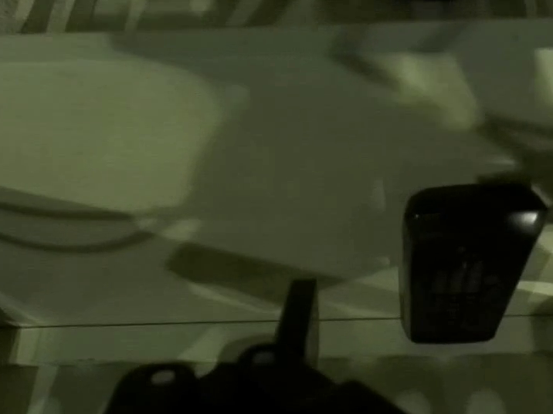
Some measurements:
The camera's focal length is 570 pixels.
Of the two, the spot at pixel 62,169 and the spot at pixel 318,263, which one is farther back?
The spot at pixel 318,263.
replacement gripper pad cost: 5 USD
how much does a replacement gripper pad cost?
A replacement gripper pad costs 5 USD.
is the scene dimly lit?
Yes, the lighting is quite dim.
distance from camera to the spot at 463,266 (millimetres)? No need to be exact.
227 millimetres.
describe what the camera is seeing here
A dim, greenish view of a pale flat surface crossed by shadows and light patches, with a glossy black object on the right and the dark gripper at the bottom.
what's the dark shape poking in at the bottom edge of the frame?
Probably part of the gripper
